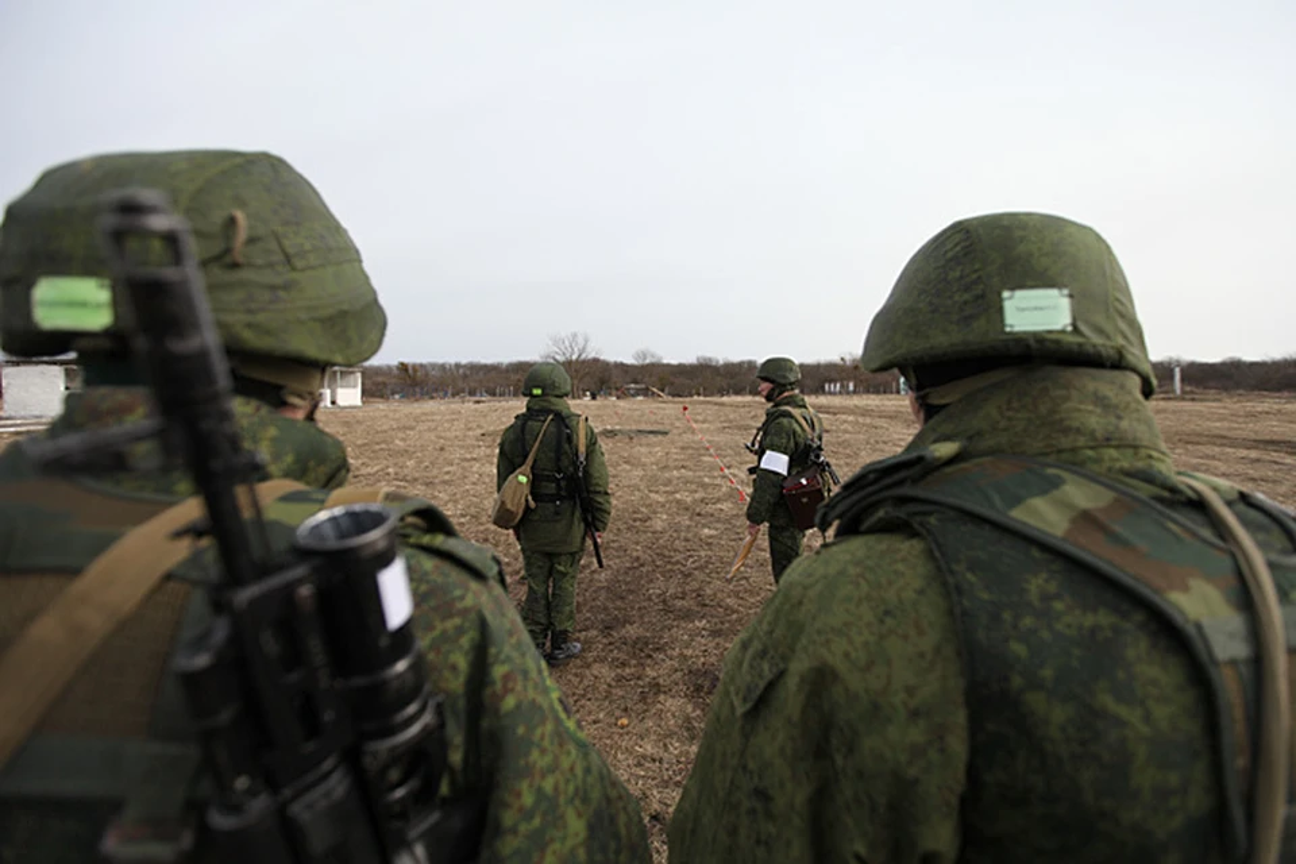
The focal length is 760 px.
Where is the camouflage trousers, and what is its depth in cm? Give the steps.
Position in the image: (550, 593)
Endpoints: (542, 648), (554, 552)
Size in the image = √((554 − 542)² + (648 − 552)²) = 97 px
Real size ≈ 57.9 cm
Distance = focal length × real size ÷ size in the image = 760 × 57.9 ÷ 97 = 453.6 cm
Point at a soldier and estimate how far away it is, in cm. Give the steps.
Position in the image: (555, 504)
Endpoints: (550, 363), (555, 663)
Size in the image = √((555 − 550)² + (663 − 363)²) = 300 px
Real size ≈ 181.2 cm
Distance = focal length × real size ÷ size in the image = 760 × 181.2 ÷ 300 = 459.0 cm
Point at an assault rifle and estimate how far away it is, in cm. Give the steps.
Position in the image: (585, 494)
Endpoints: (564, 417), (600, 569)
Size in the image = √((600 − 564)² + (569 − 417)²) = 156 px
Real size ≈ 95.6 cm
Distance = focal length × real size ÷ size in the image = 760 × 95.6 ÷ 156 = 465.7 cm
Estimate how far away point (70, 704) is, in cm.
144.2
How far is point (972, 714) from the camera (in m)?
1.61
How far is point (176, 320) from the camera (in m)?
1.27
